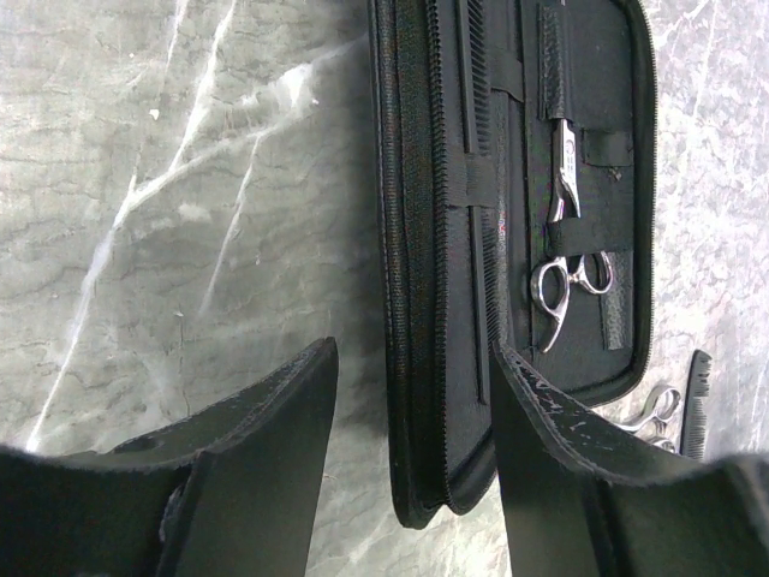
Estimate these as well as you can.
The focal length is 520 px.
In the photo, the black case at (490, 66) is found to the right of the gripper.
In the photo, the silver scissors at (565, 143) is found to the right of the gripper.
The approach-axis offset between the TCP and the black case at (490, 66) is 12.7 cm.
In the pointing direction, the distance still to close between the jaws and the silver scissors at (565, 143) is 13.0 cm.
